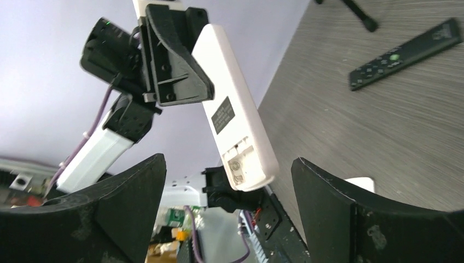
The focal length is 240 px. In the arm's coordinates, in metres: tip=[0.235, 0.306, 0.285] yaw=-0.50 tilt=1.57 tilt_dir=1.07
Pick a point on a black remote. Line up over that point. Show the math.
Black remote: pixel (442, 38)
Spot straight below the gripper: (258, 168)
Offset right in the image: about 0.107 m
Offset up in the image: about 0.202 m
Image right, in the arm's axes = (cos(yaw), sin(yaw)) = (cos(-0.50), sin(-0.50)) = (0.878, -0.479)
Image up, in the arm's axes = (-sin(yaw), cos(yaw)) = (0.479, 0.878)
Move = offset right * image right + offset up * image up = 0.107 * (0.878, -0.479) + 0.202 * (0.479, 0.878) = (0.191, 0.126) m
Goal = tip + move = (0.235, 0.306) + (0.191, 0.126) = (0.426, 0.432) m
Length of the move = sqrt(0.191^2 + 0.126^2) = 0.229 m
Already lined up (within 0.02 m)? 0.229 >= 0.02, so no
